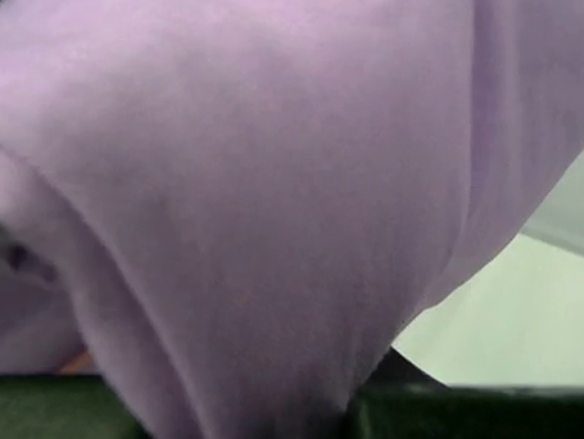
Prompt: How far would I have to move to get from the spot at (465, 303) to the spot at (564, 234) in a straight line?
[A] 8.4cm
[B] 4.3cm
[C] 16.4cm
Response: [C]

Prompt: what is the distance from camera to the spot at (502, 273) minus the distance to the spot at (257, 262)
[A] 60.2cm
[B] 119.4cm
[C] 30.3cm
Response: [A]

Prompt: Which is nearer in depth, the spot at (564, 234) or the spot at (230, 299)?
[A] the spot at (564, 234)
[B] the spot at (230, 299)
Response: [B]

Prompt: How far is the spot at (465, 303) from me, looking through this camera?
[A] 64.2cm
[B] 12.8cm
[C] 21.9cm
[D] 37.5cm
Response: [A]

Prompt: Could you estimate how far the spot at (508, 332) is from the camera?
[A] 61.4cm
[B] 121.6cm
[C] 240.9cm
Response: [A]

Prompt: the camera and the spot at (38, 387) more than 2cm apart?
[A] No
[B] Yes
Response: [B]

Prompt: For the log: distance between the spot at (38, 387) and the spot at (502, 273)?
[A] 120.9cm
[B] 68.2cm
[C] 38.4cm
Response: [B]

